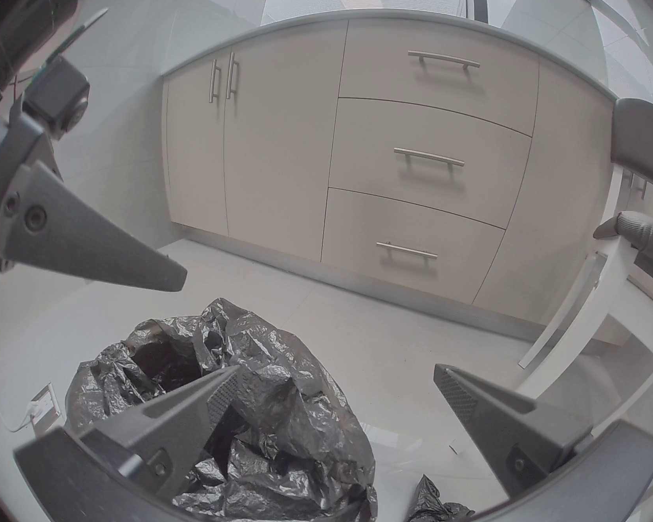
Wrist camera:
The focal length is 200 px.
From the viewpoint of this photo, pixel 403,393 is 36.8 centimetres away.
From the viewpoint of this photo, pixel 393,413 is 32.8 centimetres away.
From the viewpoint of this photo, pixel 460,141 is 34.9 centimetres away.
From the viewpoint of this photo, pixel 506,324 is 50.4 centimetres away.
